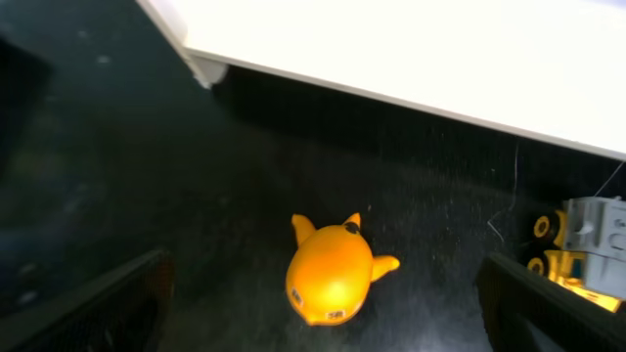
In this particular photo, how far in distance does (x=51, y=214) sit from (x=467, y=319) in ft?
1.58

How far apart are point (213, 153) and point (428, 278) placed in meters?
0.28

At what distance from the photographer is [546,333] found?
68 millimetres

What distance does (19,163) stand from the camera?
1.337 ft

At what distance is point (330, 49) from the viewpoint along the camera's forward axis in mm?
299

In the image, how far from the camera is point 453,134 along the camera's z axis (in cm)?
36.2

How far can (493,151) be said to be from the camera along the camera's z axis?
352 mm

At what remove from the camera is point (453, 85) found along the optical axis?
0.28 m

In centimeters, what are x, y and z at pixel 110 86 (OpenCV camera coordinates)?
(-26.8, -12.3, 43.0)

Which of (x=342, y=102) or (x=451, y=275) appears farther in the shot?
(x=342, y=102)

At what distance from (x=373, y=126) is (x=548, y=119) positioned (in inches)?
6.60

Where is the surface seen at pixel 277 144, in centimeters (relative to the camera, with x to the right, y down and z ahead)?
(-3.4, -3.9, 38.1)

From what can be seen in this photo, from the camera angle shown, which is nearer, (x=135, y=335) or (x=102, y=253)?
(x=135, y=335)

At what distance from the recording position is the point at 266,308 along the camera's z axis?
1.076ft

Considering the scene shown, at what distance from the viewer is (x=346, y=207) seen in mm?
352

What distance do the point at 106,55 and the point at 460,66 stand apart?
45.8cm

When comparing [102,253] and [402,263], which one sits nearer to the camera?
[402,263]

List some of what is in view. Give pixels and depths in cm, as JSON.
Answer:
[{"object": "orange duck-like toy", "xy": [331, 277], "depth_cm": 20.4}]
